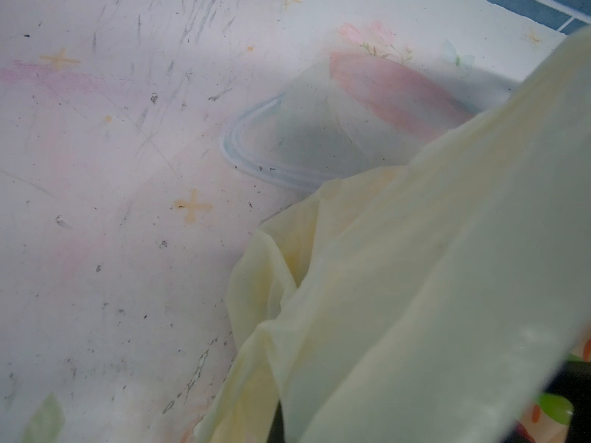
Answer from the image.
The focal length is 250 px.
[request] From the camera's point of view, which is nearer: point 132,38 or point 81,253?
[reply] Point 81,253.
[request] What is the true 3D distance from point 194,22 to point 47,289? (in centimeters)
[reply] 20.9 centimeters.
[request] Please tell me the depth of point 120,90 as seen from the camera. (in centimeters)
[reply] 18.0 centimeters.
[request] Where along the depth axis is point 194,22, counting from the camera? (in centimeters)
[reply] 21.1 centimeters.
[request] How far off is point 47,289 from whoever took this picture? (in centimeters)
[reply] 13.9 centimeters.
[request] Taking 10 centimeters as the threshold, is point 212,265 beyond it from the camera? True or false?
[reply] True.
